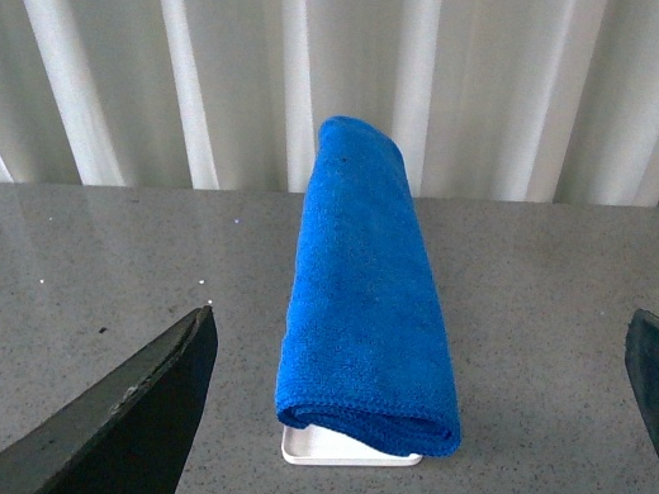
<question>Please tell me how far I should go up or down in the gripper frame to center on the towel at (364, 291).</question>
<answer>down: 13.5 cm</answer>
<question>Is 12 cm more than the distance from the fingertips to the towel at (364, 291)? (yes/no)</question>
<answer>no</answer>
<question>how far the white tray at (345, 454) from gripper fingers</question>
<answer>31.4 cm</answer>
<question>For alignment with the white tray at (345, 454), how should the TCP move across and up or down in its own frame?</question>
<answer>left: 2.7 cm, down: 26.8 cm</answer>
